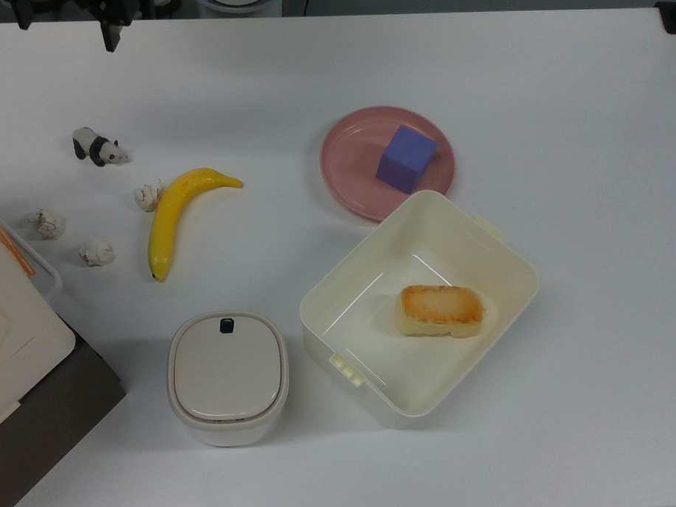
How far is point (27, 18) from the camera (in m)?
0.66
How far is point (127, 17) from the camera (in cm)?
61.0
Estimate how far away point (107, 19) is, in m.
0.62
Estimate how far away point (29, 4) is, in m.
0.65
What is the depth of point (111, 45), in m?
0.66
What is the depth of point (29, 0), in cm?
65.4
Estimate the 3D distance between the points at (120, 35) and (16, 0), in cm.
10.1
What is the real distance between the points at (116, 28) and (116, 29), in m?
0.001
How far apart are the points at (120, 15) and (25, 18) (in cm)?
12.0
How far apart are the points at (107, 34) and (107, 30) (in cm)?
0.4
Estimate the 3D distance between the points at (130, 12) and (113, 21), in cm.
2.0
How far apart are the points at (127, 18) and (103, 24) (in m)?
0.03
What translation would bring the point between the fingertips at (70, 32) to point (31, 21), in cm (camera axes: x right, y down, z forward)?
-4.1, -1.1, 0.1
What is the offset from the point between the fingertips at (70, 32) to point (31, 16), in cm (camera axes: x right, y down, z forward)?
-3.9, -1.6, -0.2
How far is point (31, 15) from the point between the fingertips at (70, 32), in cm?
4.3
